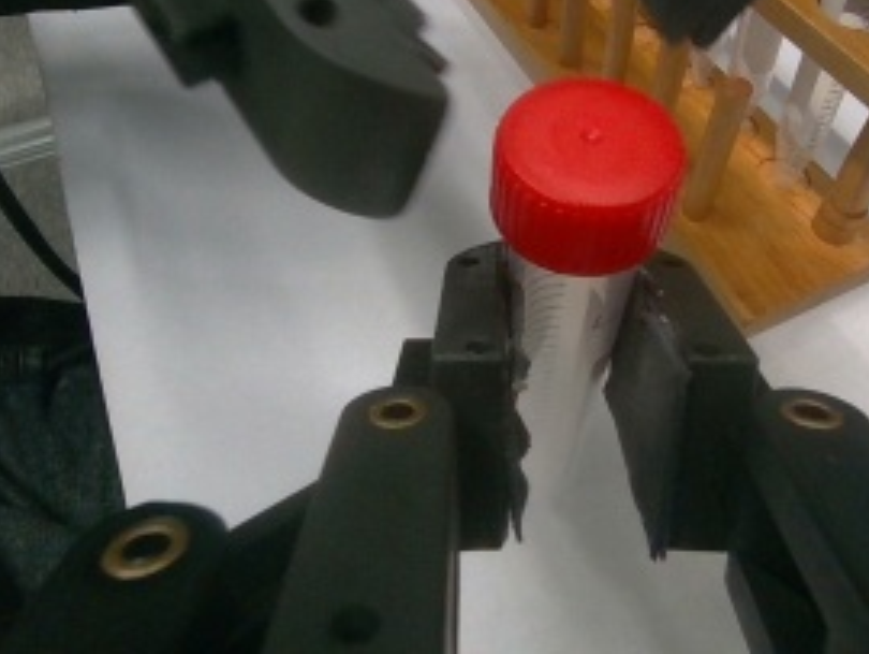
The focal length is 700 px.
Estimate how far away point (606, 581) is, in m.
0.191
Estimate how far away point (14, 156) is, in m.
1.170
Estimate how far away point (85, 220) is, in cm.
26.3
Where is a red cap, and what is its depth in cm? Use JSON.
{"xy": [587, 169], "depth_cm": 5.9}
